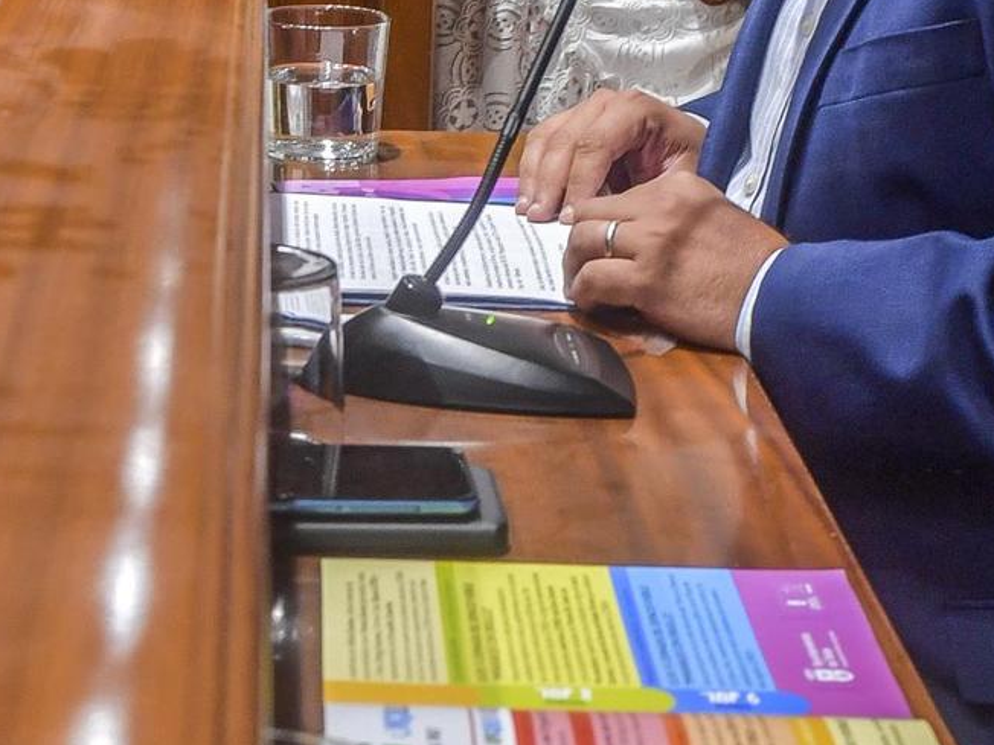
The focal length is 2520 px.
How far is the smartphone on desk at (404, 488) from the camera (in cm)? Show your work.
Edge pixels: (271, 500), (504, 508)
True span ≈ 12.4 cm
Span in the image = √((504 − 271)² + (508 − 500)²) = 233 px
Depth = focal length × true span / span in the image = 2520 × 12.4 / 233 = 134.1 cm
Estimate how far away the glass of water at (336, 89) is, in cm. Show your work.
Edge pixels: (328, 5), (328, 173)
True span ≈ 14.2 cm
Span in the image = 173 − 5 = 168 px
Depth = focal length × true span / span in the image = 2520 × 14.2 / 168 = 213.0 cm
